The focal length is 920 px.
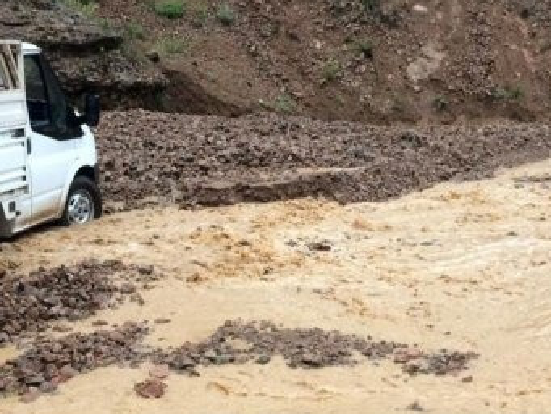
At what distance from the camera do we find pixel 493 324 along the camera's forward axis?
7.60 meters

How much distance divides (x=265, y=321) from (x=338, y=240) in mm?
3150

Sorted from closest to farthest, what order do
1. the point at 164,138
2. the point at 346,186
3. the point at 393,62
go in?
1. the point at 346,186
2. the point at 164,138
3. the point at 393,62

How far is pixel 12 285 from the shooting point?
8001 mm

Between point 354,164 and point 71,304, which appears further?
point 354,164

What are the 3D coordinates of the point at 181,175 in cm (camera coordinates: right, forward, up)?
(-137, 1360, 46)

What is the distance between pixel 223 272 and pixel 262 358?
247cm

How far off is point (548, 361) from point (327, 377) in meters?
1.68

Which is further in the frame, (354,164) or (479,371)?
(354,164)

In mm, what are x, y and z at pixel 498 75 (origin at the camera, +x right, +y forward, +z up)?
(5572, 22578, 3294)

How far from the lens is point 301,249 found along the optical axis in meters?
10.1

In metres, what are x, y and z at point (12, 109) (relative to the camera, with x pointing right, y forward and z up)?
(-2.58, 9.21, 0.96)

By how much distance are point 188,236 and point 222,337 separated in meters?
3.46

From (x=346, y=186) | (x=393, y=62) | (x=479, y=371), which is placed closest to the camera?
(x=479, y=371)

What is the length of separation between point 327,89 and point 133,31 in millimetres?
4643

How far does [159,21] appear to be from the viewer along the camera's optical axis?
21692mm

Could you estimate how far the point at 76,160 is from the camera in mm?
10595

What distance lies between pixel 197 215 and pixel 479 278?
166 inches

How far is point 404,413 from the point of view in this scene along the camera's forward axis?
5.66 metres

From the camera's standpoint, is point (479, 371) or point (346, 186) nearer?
point (479, 371)

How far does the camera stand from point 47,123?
394 inches

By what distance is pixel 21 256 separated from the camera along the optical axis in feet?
30.5

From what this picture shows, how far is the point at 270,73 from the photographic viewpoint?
71.0ft
